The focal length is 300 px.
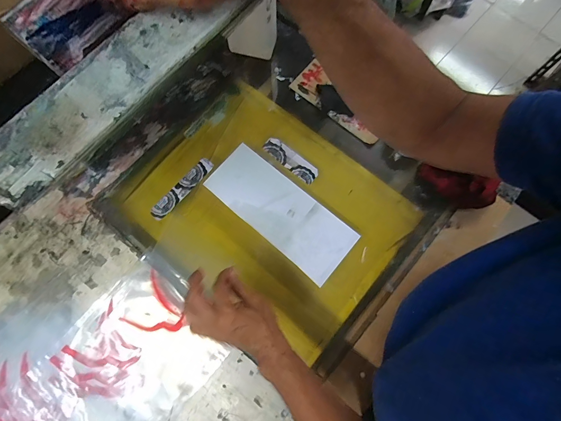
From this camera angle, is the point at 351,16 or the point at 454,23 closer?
the point at 351,16

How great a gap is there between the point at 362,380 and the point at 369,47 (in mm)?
496

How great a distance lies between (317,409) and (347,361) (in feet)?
0.566

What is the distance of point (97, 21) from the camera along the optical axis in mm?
203

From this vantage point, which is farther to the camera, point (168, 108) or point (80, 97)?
point (168, 108)

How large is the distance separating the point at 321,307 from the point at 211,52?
57.0cm

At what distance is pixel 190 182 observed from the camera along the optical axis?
0.590 m

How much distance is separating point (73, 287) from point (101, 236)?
9.9 cm

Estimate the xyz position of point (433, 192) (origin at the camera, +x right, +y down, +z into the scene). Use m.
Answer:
(0.291, -0.034, 0.576)

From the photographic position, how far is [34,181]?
186mm

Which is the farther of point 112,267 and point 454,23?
point 454,23

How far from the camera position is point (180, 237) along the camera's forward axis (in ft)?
1.922

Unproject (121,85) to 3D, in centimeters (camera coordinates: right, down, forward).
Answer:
(-10.4, -8.2, 19.8)

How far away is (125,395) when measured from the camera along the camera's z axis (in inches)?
19.63

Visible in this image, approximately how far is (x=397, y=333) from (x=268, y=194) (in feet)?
1.046

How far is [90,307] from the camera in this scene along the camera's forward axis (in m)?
0.534

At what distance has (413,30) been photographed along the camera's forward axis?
159.7 centimetres

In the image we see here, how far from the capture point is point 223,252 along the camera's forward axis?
23.43 inches

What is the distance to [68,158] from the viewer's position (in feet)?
0.632

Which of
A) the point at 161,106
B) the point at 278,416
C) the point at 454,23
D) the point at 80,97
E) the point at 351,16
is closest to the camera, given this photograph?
the point at 80,97

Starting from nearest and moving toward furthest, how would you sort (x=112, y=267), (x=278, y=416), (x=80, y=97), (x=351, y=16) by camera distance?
(x=80, y=97) < (x=351, y=16) < (x=278, y=416) < (x=112, y=267)

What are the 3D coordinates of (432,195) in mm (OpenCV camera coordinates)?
(290, -28, 580)

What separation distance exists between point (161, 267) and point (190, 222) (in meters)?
0.098
